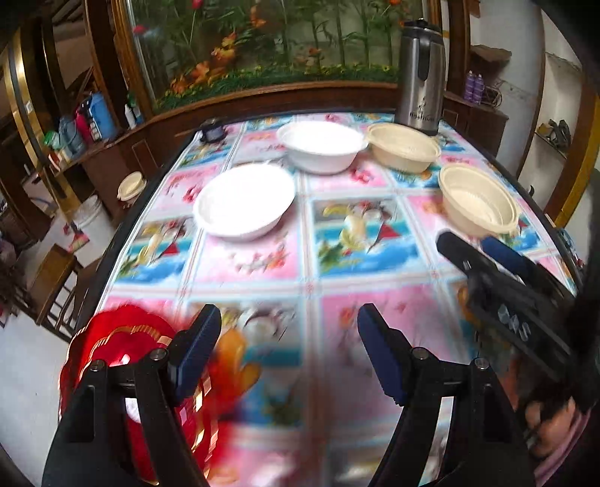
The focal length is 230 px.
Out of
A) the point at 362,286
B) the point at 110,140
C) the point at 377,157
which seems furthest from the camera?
the point at 110,140

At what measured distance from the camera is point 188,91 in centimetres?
104.1

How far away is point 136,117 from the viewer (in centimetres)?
107.3

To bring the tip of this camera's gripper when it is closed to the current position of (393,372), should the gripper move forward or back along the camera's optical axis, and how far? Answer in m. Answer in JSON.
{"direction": "back", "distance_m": 0.063}

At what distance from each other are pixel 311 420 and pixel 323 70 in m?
1.427

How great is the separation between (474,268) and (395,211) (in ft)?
0.670

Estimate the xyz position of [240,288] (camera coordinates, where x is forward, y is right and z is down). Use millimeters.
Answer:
(245, -53, 46)

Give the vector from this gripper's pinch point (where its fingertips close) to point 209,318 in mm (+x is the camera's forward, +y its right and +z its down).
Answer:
(-32, -36, -1)

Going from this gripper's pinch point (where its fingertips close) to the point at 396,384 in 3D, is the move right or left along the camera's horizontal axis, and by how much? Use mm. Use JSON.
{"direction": "right", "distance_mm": 37}

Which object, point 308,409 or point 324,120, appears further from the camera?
point 324,120

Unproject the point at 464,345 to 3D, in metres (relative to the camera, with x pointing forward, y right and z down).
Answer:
(0.165, 0.175, 0.100)

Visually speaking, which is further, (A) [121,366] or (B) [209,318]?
(B) [209,318]

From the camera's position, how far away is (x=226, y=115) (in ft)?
3.737

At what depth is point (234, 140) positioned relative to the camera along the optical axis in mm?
520

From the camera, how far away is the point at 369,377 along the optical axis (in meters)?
0.168

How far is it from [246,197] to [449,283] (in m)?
0.291

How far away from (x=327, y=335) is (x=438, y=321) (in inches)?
4.56

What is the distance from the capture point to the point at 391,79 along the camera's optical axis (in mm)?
1006

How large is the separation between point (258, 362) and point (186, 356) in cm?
13.4

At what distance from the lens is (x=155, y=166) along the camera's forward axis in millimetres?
1294

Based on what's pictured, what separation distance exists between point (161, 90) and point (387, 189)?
1.458 metres

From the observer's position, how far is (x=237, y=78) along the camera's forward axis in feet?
3.392

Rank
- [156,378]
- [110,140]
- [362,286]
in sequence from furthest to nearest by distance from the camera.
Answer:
1. [110,140]
2. [362,286]
3. [156,378]

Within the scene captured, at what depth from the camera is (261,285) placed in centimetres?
24.5

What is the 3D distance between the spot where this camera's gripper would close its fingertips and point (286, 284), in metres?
0.112

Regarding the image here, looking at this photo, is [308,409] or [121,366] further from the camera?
[308,409]

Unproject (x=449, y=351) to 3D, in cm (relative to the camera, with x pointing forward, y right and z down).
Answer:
(16.5, 15.5, 10.2)
